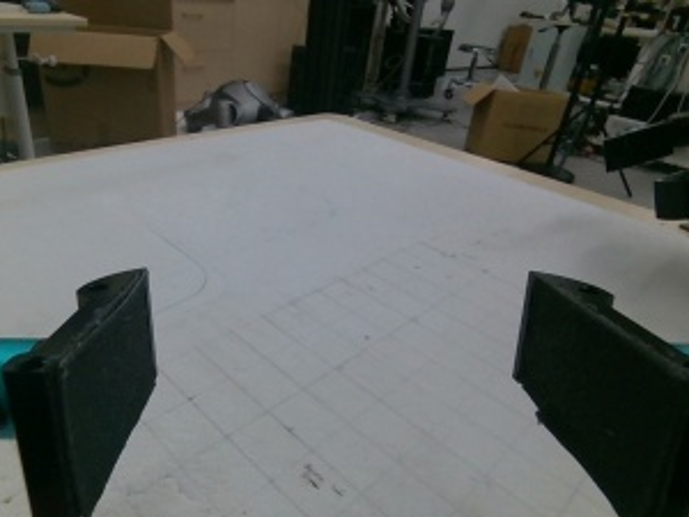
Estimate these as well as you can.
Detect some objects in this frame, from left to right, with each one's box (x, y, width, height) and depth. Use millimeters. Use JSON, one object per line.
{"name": "brown cardboard box", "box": [30, 0, 163, 152], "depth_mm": 2102}
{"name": "brown cardboard box", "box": [464, 83, 103, 80], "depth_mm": 2615}
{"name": "black tripod", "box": [517, 0, 96, 184], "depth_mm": 2633}

